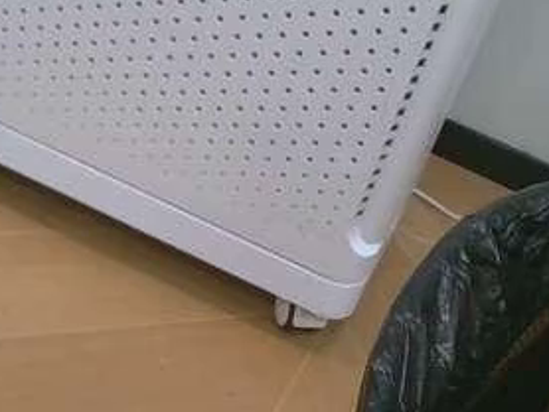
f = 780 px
nearer of the spot at (433, 42) and the spot at (93, 188) = spot at (433, 42)
the spot at (14, 198) distance to camera (centimetres) = 81.7
which nearer the spot at (182, 265) or the spot at (307, 207) = spot at (307, 207)
camera range to the spot at (16, 192) (centimetres) = 82.8
range to the spot at (279, 267) (centimetres) = 69.0
the spot at (433, 42) / the spot at (279, 267) distance (centimetres) = 24.1
